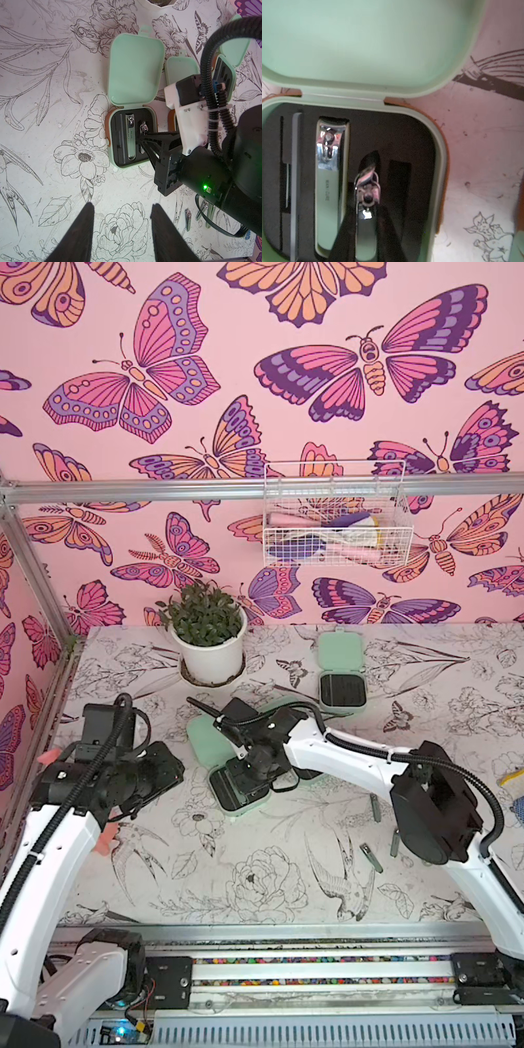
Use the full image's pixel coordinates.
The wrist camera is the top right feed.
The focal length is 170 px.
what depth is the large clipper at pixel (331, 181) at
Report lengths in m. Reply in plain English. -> From the lens, the large clipper at pixel (331, 181) is about 0.09 metres away.
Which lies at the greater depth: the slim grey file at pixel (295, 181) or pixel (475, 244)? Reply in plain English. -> Of the slim grey file at pixel (295, 181) and pixel (475, 244), the one sitting further away is pixel (475, 244).
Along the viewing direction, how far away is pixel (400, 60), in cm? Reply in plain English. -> The estimated depth of pixel (400, 60) from the camera is 8 centimetres.
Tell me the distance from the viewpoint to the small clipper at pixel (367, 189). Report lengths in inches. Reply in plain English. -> From the viewpoint of this photo, the small clipper at pixel (367, 189) is 4 inches away.
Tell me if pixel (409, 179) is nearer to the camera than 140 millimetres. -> yes
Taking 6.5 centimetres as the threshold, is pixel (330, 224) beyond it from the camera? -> yes
